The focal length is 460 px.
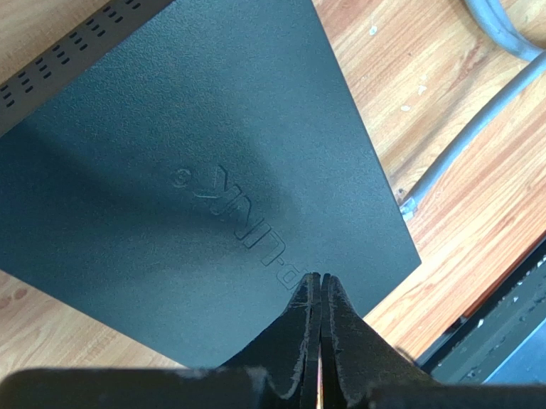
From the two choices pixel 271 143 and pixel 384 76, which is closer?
pixel 271 143

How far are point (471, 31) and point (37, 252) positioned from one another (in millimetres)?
178

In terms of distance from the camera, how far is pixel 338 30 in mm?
157

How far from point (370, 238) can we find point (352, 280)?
0.068ft

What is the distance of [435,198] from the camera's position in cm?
23.8

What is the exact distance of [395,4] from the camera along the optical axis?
6.40 inches

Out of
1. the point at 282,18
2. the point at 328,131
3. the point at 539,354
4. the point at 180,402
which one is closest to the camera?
the point at 180,402

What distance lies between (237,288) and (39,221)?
0.066 m

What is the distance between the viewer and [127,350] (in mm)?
183

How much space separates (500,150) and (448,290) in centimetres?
10.7

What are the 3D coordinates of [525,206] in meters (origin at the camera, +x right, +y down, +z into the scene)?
(0.172, 0.001, 0.299)

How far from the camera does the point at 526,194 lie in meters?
0.291

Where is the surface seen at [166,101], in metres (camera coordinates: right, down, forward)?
(-0.025, -0.024, 0.114)

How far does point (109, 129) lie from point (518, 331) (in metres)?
0.432

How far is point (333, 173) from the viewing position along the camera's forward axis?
0.501 ft

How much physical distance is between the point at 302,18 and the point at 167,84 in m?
0.038

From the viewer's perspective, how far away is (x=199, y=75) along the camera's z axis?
11.5 centimetres

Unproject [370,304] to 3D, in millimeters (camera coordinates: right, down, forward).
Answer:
(45, 46, 207)

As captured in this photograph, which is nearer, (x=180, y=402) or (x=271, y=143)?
(x=180, y=402)

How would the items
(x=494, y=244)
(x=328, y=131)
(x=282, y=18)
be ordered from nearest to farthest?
(x=282, y=18) < (x=328, y=131) < (x=494, y=244)

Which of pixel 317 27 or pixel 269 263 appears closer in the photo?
pixel 317 27

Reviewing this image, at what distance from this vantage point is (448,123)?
21.2cm

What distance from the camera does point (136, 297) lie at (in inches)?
5.43
